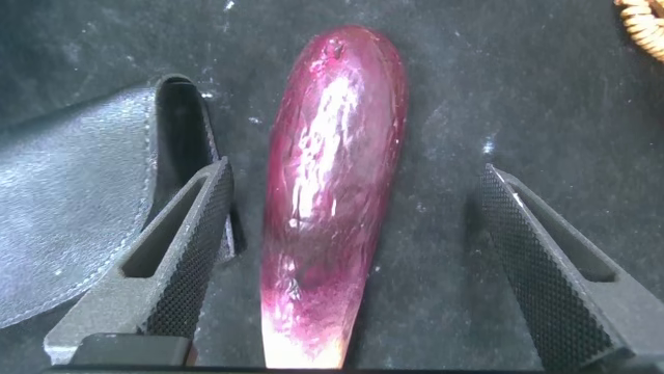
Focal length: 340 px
depth check: the spot at (51, 88) vs the purple eggplant at (327, 187), which is farther
Format: JSON
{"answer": "spot at (51, 88)"}
What's the camera's distance to the spot at (216, 151), in cm? Format: JSON
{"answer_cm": 13.8}
Check whether the spot at (395, 302) lies at a greater depth than the spot at (535, 248). Format: JSON
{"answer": true}
Tell me how far it is between the spot at (395, 302) and the purple eggplant at (327, 187). Report lengths in cm. Format: JSON
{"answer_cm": 6.9}
camera to the spot at (230, 266) distance pls
Report lengths in cm. Format: JSON
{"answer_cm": 14.3}
What depth does the camera see the spot at (571, 88) at, in cm? Format: JSON
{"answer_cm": 14.1}
